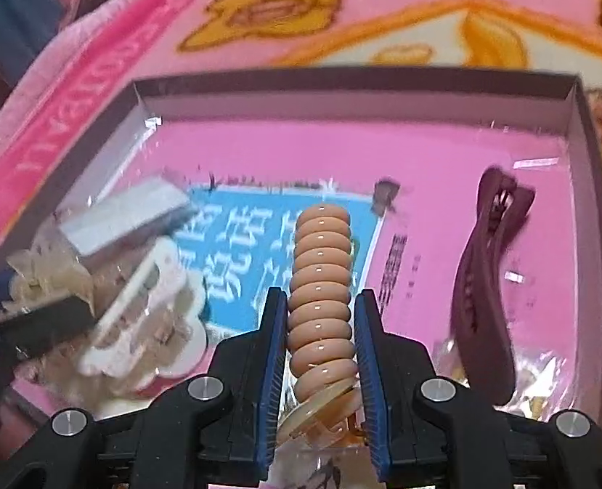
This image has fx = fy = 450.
How far back is point (377, 139) relative to point (296, 317), as seen by the camera in metres?
Answer:
0.128 m
What depth does the camera see point (323, 117) at in metres?
Answer:
0.266 m
Estimate depth: the maroon clip located at (488, 269). Measure in metres.
Answer:
0.162 m
Which of these two is further from the camera: point (347, 78), point (273, 323)?
Answer:
point (347, 78)
Find the depth of the peach ribbed clip located at (321, 291). Measure in metres.
Answer:
0.120 m
How far is point (356, 334) from me, looking through this camera in metres?
Answer:
0.106 m
Range to point (117, 359) in metres?
Answer:
0.175 m
